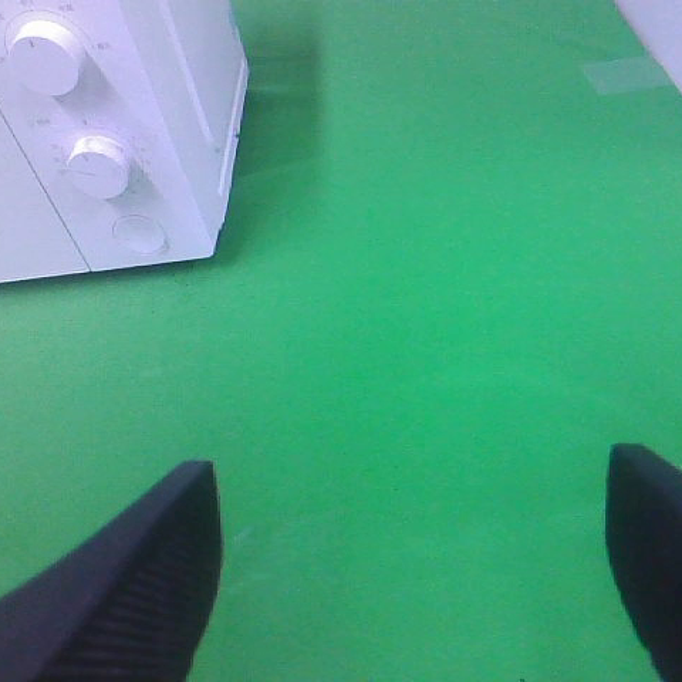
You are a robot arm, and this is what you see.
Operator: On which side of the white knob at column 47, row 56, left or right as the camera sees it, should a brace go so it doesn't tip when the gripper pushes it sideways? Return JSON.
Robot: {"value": "left"}
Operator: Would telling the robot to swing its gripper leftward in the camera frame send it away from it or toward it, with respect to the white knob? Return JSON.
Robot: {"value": "toward it"}
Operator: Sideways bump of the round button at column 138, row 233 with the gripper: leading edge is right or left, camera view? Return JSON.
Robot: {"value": "left"}
